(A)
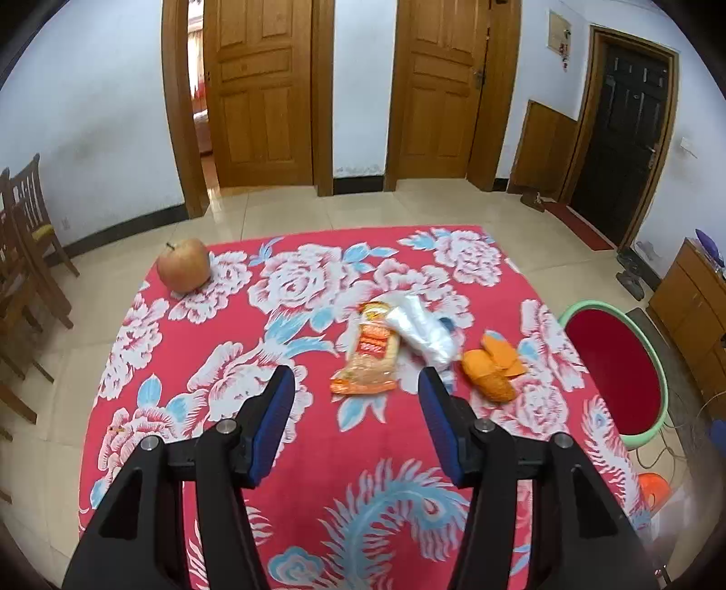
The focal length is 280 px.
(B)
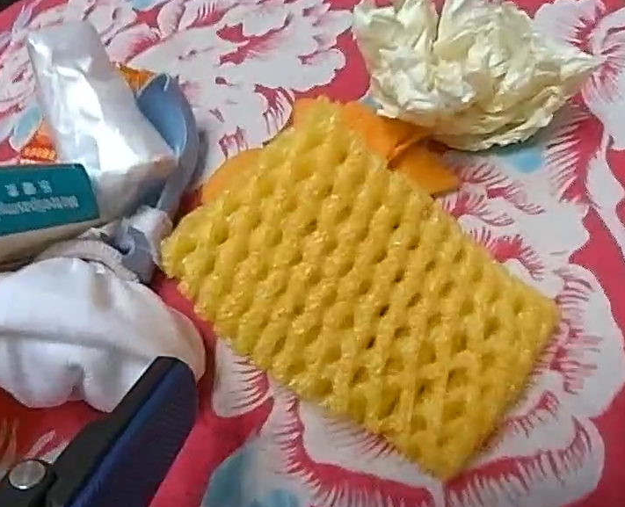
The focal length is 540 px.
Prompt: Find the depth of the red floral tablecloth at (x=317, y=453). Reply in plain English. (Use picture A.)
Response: The camera is 0.19 metres from the red floral tablecloth at (x=317, y=453).

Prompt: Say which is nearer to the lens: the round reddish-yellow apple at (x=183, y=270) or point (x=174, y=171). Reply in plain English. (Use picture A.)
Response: The round reddish-yellow apple at (x=183, y=270) is nearer.

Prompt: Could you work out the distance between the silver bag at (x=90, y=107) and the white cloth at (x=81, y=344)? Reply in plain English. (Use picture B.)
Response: It's about 0.08 metres.

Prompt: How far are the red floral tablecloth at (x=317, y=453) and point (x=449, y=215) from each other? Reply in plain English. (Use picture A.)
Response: About 1.71 metres, straight-line.

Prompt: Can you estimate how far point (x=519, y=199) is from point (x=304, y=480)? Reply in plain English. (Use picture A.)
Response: I get 2.52 metres.

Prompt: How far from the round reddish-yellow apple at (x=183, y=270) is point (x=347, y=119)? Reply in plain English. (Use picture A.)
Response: The distance is about 1.55 metres.

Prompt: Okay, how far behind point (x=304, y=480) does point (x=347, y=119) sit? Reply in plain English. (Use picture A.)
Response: Estimated 1.25 metres.

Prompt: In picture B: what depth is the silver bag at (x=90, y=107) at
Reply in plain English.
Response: It's about 0.16 metres away.

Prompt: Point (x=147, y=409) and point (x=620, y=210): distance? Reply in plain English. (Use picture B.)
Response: My estimate is 0.13 metres.

